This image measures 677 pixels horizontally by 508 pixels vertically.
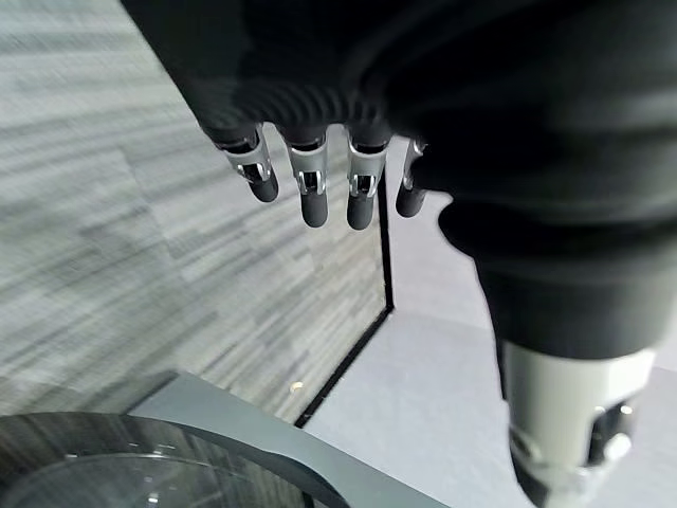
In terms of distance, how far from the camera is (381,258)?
1514 millimetres

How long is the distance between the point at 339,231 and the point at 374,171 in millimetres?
1046

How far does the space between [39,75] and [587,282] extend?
2.283 feet

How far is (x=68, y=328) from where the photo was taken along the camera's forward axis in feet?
1.829

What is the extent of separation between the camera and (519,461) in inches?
3.25

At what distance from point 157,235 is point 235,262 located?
0.206 metres

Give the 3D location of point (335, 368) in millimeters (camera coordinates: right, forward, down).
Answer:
(-37, 1304, 376)

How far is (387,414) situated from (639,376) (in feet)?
3.641

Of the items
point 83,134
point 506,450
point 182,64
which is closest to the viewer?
point 182,64

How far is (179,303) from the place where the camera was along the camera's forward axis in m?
0.723

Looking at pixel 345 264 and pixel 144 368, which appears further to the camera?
pixel 345 264

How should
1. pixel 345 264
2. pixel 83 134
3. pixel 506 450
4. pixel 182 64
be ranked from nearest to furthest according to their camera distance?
1. pixel 182 64
2. pixel 83 134
3. pixel 506 450
4. pixel 345 264

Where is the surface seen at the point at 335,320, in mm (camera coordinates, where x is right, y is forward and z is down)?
(-37, 1284, 181)

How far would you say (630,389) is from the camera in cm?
6.5

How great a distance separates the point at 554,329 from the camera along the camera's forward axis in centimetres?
6.2

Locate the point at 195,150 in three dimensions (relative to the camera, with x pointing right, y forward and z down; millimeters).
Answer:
(-312, 684, -257)

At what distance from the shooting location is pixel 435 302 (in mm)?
1488

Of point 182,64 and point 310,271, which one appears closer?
point 182,64

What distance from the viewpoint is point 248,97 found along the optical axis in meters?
0.076

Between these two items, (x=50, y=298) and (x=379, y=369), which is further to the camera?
(x=379, y=369)

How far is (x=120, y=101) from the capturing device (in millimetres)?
558

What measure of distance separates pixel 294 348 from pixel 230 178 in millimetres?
587

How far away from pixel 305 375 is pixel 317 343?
4.73 inches
